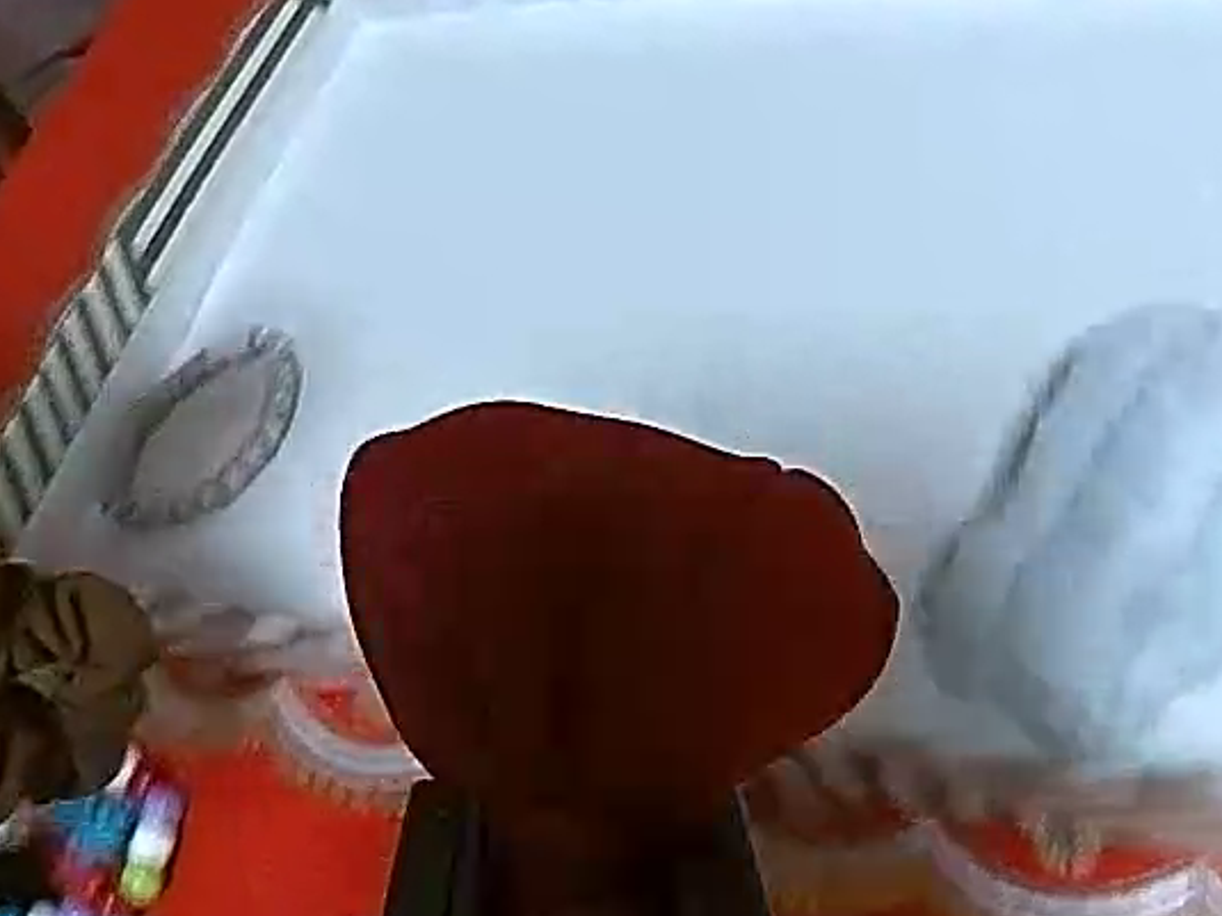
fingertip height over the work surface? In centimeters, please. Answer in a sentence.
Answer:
The tips are 12.7 centimetres up.
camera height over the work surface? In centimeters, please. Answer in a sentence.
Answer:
It's 24.4 centimetres up.
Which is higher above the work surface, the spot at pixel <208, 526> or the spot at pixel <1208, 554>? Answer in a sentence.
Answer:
The spot at pixel <1208, 554> is higher.
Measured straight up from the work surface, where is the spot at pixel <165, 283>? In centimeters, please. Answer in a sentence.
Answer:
Its height is 1.9 centimetres.
